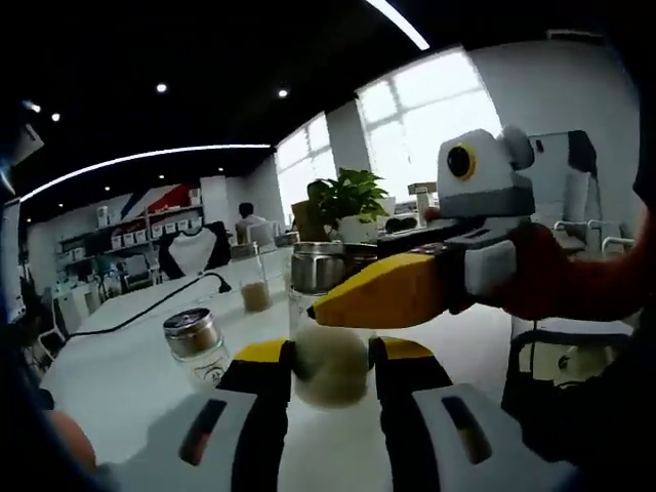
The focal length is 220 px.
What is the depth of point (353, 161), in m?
2.819
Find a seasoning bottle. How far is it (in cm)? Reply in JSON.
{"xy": [330, 367], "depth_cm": 8.8}
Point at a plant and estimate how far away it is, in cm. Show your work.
Pixel: (355, 196)
Edge pixels: (319, 211), (377, 185)
Size in the image = √((377 - 319)² + (211 - 185)²) = 64 px
True size ≈ 30.2 cm
Depth = focal length × true size / size in the image = 220 × 30.2 / 64 = 103.8 cm
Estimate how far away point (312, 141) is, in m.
3.395
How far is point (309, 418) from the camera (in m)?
0.120
